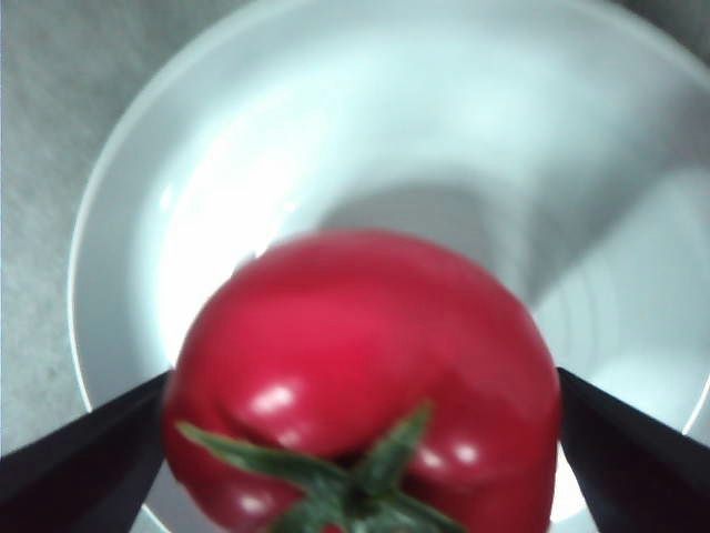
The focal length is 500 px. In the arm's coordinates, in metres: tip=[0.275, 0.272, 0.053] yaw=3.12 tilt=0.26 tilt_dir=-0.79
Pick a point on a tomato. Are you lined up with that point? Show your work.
Tomato: pixel (355, 332)
Spot straight below the gripper: (367, 385)
Error right in the picture ≈ 0.003 m
Error up in the picture ≈ 0.027 m
Picture right, in the arm's axes = (cos(yaw), sin(yaw)) = (cos(3.12), sin(3.12)) = (-1.000, 0.022)
Picture up, in the arm's axes = (-sin(yaw), cos(yaw)) = (-0.022, -1.000)
Move = error right × picture right + error up × picture up = 0.003 × (-1.000, 0.022) + 0.027 × (-0.022, -1.000) = (-0.004, -0.027) m
Goal = tip + move = (0.275, 0.272) + (-0.004, -0.027) = (0.271, 0.245) m
Length of the move = √((-0.004)² + (-0.027)²) = 0.027 m
Lined up (within 0.02 m)? 0.027 ≥ 0.02, so no
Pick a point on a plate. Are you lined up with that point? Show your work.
Plate: pixel (366, 110)
Spot straight below the gripper: (367, 385)
Error right in the picture ≈ -0.005 m
Error up in the picture ≈ 0.067 m
Picture right, in the arm's axes = (cos(yaw), sin(yaw)) = (cos(3.12), sin(3.12)) = (-1.000, 0.022)
Picture up, in the arm's axes = (-sin(yaw), cos(yaw)) = (-0.022, -1.000)
Move = error right × picture right + error up × picture up = -0.005 × (-1.000, 0.022) + 0.067 × (-0.022, -1.000) = (0.004, -0.067) m
Goal = tip + move = (0.275, 0.272) + (0.004, -0.067) = (0.279, 0.205) m
Length of the move = √(0.004² + (-0.067)²) = 0.067 m
Lined up (within 0.02 m)? 0.067 ≥ 0.02, so no
